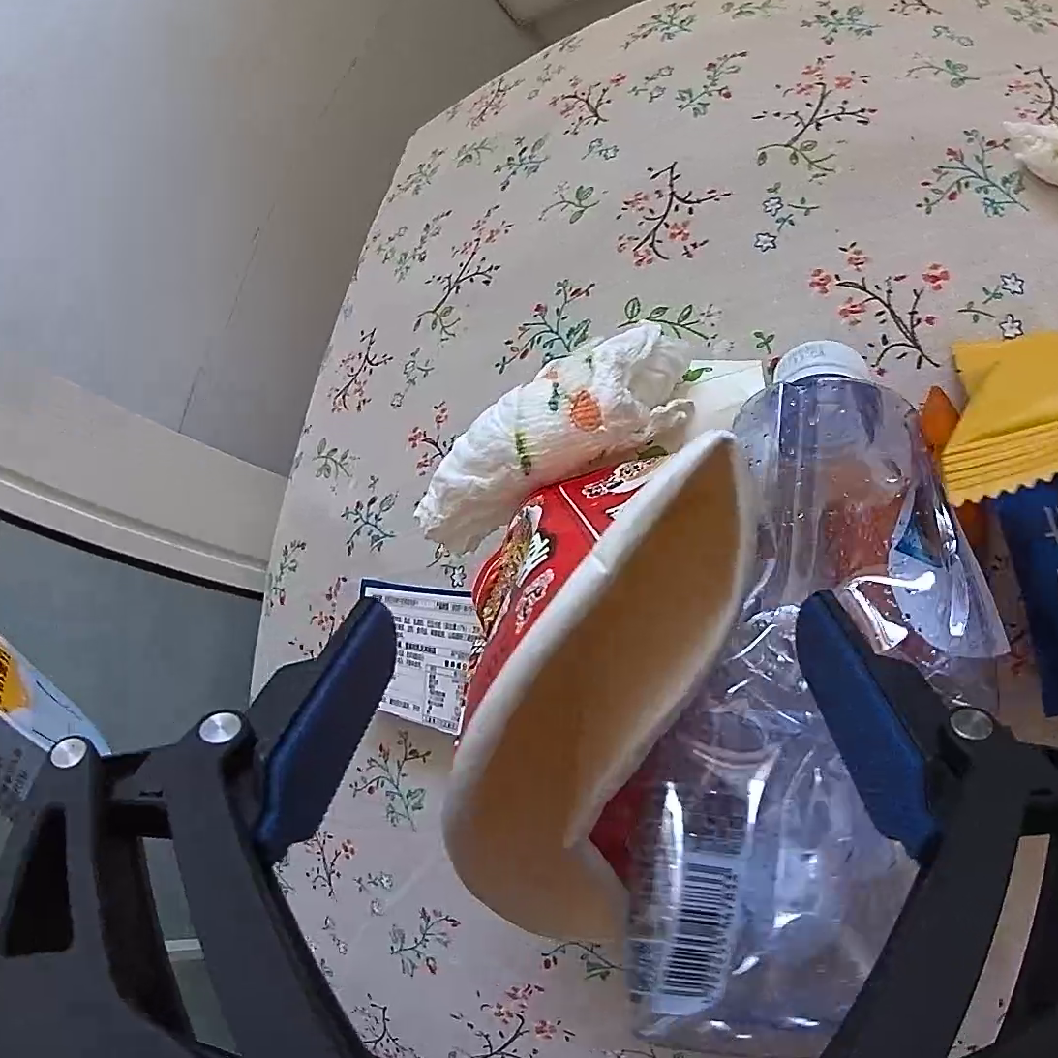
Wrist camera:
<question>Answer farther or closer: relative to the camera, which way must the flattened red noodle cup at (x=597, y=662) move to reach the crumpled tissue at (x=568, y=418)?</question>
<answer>Farther.</answer>
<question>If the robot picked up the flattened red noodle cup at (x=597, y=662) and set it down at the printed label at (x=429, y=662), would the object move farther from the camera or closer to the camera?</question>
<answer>Farther.</answer>
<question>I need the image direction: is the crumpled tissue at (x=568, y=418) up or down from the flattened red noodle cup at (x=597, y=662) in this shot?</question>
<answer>Up.</answer>
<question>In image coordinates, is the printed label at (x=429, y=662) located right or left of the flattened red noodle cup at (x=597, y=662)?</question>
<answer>Left.</answer>
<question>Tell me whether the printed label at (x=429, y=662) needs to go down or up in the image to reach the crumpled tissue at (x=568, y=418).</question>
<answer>Up.</answer>
